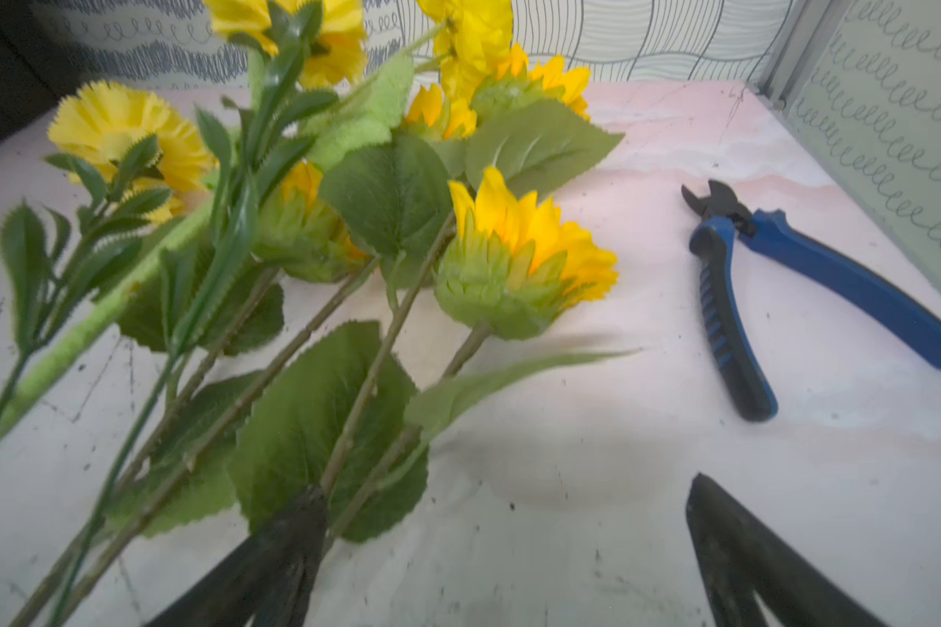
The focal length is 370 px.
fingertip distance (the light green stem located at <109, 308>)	14.8 centimeters
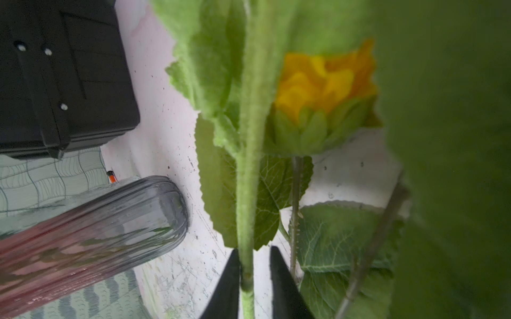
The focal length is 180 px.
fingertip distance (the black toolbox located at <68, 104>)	29.8 centimeters
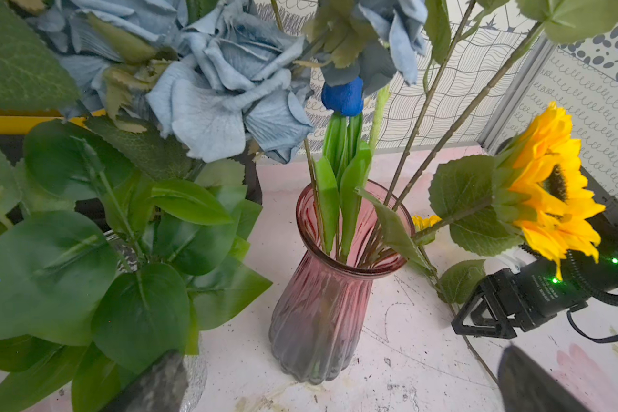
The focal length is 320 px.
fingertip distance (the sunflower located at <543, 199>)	12.2 centimeters
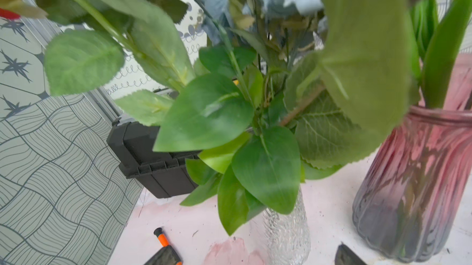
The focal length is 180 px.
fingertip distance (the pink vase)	17.8 centimeters
